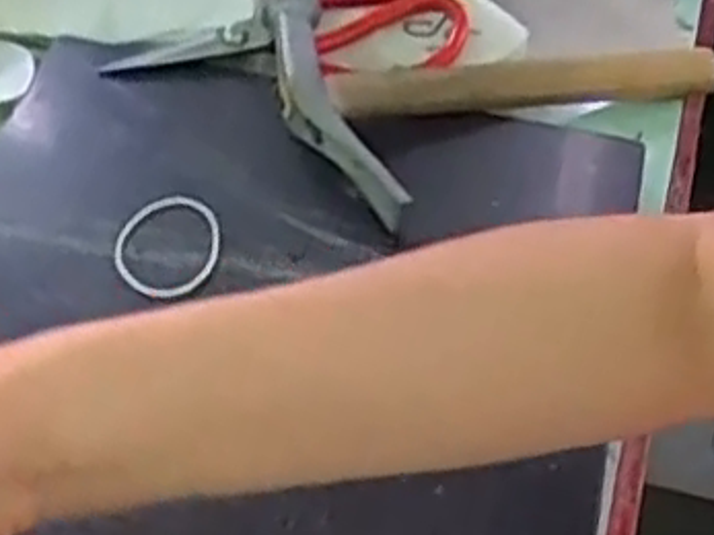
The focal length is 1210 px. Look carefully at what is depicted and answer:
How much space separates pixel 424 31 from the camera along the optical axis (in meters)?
0.627

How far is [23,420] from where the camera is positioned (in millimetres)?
318

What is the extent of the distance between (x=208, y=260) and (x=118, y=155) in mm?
78

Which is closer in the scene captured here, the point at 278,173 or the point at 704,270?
the point at 704,270

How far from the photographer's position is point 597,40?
66.9 centimetres

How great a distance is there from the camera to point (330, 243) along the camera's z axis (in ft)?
1.770

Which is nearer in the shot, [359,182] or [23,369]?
[23,369]

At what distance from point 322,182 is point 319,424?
8.51 inches

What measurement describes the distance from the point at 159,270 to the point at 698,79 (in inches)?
11.48

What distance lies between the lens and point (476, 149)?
58.3 centimetres

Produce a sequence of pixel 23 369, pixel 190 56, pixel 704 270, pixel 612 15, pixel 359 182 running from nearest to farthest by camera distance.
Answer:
1. pixel 23 369
2. pixel 704 270
3. pixel 359 182
4. pixel 190 56
5. pixel 612 15

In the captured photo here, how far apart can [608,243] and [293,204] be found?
0.661 ft

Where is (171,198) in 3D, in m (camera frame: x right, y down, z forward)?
(-0.083, -0.031, 0.554)

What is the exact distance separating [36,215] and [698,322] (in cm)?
30.8

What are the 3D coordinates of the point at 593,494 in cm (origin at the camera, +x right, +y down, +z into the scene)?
(9.1, 8.7, 45.4)

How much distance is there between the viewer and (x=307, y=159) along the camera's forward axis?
56.5cm

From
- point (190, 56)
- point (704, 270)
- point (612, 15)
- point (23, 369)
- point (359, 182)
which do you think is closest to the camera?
point (23, 369)

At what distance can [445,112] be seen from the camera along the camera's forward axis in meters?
0.588

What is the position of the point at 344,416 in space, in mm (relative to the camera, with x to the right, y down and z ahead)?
(-4, 45, 362)

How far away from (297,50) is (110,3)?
0.442 feet

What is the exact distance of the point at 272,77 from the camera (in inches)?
24.17

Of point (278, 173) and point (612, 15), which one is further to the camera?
point (612, 15)

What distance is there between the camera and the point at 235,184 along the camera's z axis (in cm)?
56.2
